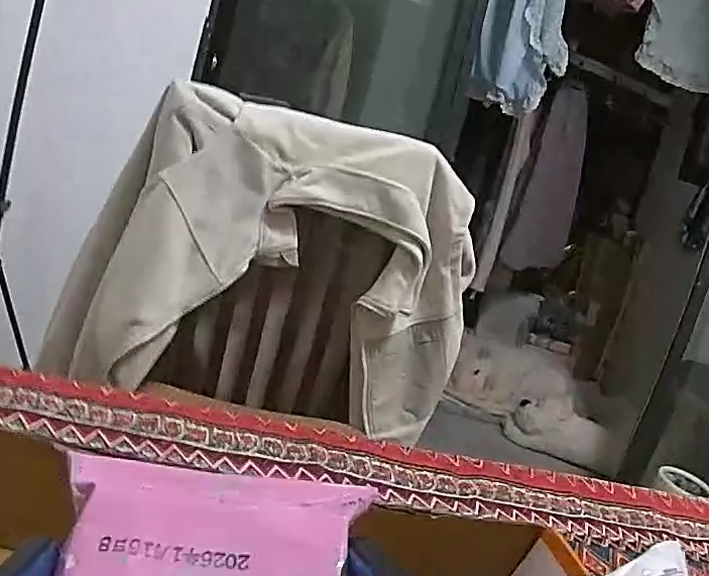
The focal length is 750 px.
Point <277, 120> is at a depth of 1.08 m.
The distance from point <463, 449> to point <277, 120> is 1.84 m.
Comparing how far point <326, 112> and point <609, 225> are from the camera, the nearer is point <326, 112>.
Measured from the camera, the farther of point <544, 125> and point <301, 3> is point <544, 125>.
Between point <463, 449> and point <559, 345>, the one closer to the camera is point <463, 449>.
